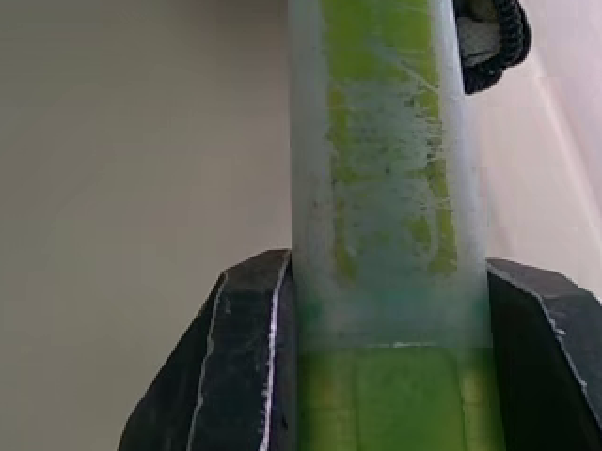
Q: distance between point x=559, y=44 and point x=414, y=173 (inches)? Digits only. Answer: 6.9
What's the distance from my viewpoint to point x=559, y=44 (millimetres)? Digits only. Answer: 243
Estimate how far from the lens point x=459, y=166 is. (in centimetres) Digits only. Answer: 9.3
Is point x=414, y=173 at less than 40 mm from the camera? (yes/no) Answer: no
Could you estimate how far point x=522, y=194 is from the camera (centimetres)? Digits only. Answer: 19.8
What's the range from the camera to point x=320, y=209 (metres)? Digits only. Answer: 0.092
